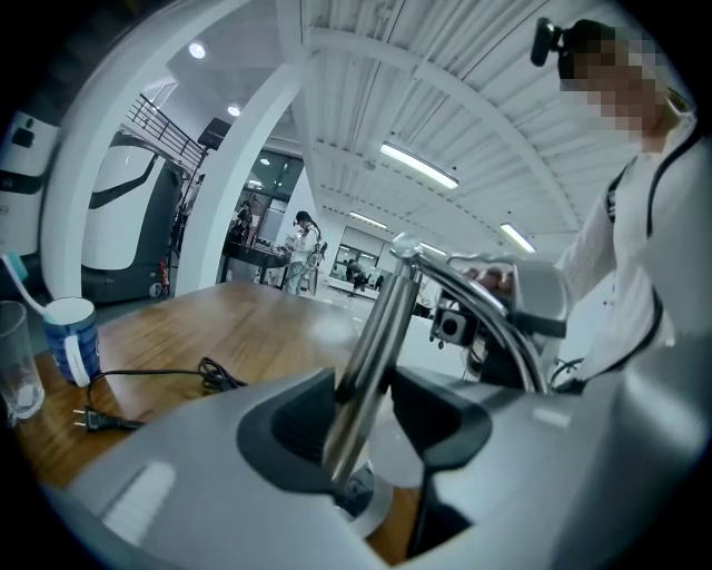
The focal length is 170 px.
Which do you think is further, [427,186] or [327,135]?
[427,186]

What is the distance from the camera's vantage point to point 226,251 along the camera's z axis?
1.44m

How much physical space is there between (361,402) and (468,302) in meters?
0.09

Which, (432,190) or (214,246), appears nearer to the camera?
(214,246)

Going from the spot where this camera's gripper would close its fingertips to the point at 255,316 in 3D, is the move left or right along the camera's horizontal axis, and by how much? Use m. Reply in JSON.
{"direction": "left", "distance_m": 0.315}

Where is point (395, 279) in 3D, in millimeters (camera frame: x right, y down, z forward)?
(22, -3, 97)

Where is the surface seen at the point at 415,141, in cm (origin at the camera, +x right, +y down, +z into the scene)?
(72.3, -180.4, 168.6)

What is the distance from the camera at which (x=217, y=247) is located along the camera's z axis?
103.7cm

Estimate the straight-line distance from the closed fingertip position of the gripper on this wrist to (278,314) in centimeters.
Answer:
50.9

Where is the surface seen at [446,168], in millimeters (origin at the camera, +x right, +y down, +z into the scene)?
(1237, -1623, 1919)

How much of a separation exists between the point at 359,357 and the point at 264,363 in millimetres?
281

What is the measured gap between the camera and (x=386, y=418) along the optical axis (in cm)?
25.8

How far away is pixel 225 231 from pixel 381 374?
1499mm

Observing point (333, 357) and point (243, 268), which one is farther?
point (243, 268)

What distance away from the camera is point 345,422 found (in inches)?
3.70

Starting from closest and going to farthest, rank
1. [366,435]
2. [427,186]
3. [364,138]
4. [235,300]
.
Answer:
[366,435], [235,300], [364,138], [427,186]

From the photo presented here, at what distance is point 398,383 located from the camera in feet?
0.32

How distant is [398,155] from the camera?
1652 millimetres

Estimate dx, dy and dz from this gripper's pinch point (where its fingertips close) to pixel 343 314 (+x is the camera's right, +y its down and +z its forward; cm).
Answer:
(-8.1, 9.3, 69.1)

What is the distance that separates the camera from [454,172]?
1907mm

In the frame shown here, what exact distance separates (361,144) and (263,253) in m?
2.09

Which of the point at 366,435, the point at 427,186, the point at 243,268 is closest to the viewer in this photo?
the point at 366,435

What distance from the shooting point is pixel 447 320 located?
16.4 cm

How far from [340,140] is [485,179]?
2.17 metres

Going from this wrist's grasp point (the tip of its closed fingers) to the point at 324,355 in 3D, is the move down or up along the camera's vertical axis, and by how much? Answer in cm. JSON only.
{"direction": "down", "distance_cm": 12.6}

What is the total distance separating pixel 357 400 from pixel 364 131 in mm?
2714

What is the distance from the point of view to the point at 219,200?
2.899 feet
